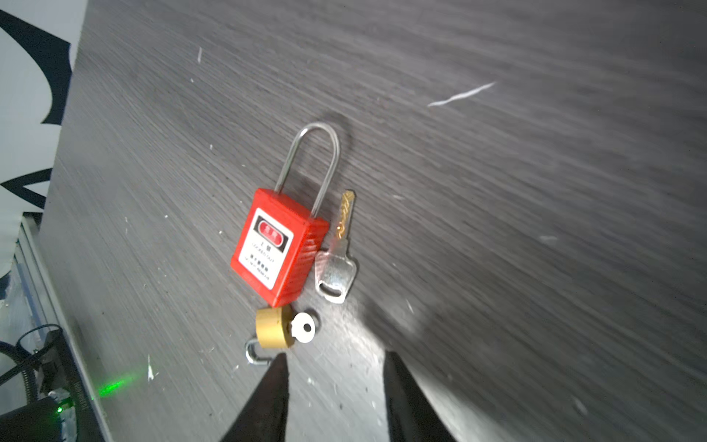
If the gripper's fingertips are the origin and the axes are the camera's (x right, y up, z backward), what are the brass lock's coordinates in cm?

[-3.4, -0.3, -4.1]

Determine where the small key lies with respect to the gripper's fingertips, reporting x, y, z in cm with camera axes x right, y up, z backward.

[-1.6, -0.3, -4.1]

